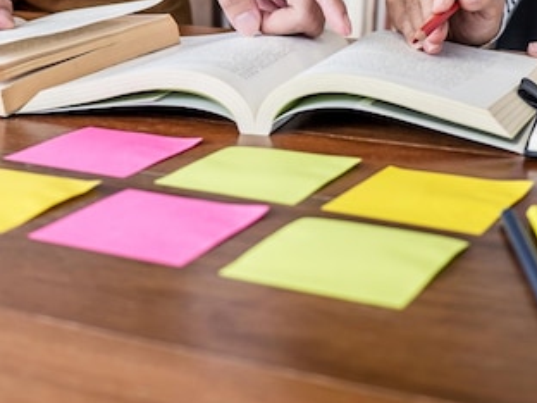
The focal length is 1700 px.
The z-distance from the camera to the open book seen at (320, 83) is 94.4 centimeters.
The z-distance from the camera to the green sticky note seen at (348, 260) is 72.6 centimeters.
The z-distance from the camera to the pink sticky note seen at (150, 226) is 77.1 centimeters.
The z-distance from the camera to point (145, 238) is 75.7 centimeters.
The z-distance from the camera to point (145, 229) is 76.8 centimeters.
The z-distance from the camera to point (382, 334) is 66.2 centimeters.
